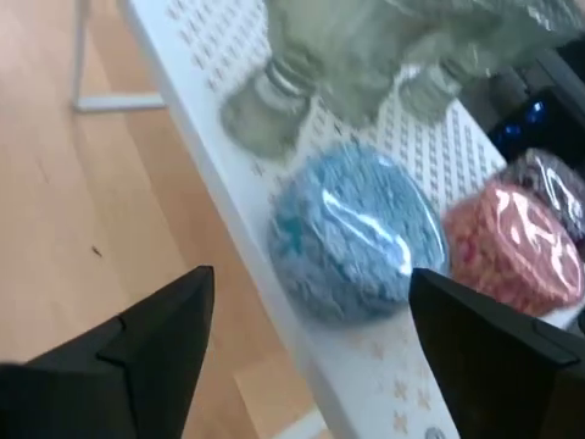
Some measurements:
How far am I from the white perforated rack near (x=363, y=367), measured at the fingertips? That's about 56 millimeters.
